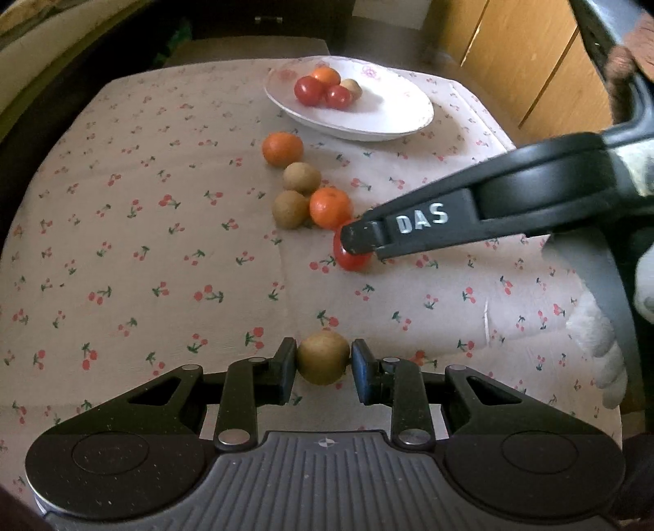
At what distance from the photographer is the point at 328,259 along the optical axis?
217 millimetres

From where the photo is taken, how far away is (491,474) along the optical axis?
44mm

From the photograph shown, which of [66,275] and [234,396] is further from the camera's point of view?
[66,275]

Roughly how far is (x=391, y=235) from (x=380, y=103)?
0.977 ft

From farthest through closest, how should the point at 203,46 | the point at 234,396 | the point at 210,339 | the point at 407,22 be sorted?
1. the point at 407,22
2. the point at 203,46
3. the point at 210,339
4. the point at 234,396

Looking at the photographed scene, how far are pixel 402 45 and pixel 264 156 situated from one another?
1.44 metres

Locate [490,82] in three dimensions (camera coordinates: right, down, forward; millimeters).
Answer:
(573, -677, 794)

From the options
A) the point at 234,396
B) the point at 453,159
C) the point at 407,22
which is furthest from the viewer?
the point at 407,22

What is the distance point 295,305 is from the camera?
19.7 centimetres

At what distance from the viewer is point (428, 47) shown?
1081 mm

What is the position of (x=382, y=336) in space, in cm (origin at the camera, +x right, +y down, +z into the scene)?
(3.7, 4.0, 19.6)

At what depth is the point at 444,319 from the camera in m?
0.21

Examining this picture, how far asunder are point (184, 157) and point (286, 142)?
0.318 feet

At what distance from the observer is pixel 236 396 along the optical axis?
0.260 feet

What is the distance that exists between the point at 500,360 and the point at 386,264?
117 millimetres

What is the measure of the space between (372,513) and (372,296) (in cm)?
17.4

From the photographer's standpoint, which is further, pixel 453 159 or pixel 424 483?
pixel 453 159

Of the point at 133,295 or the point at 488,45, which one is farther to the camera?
the point at 488,45

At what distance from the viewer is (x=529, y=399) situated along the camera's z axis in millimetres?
67

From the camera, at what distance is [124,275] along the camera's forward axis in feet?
0.60

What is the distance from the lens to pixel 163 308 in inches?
7.01

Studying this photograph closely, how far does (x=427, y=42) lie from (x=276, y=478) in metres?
1.62

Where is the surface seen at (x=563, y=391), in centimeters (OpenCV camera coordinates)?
(20.6, 10.0, 19.2)
